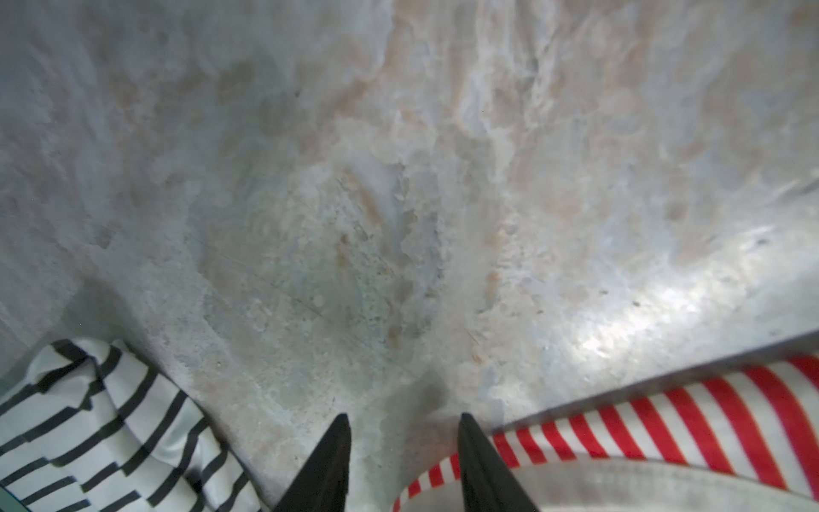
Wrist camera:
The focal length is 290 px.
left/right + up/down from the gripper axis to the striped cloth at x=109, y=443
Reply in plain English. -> In gripper coordinates, pointing the fingers straight at the striped cloth at x=109, y=443 calls for a shift of 14.0 cm left and 4.6 cm down.
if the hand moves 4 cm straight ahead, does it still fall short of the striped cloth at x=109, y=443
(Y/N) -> N
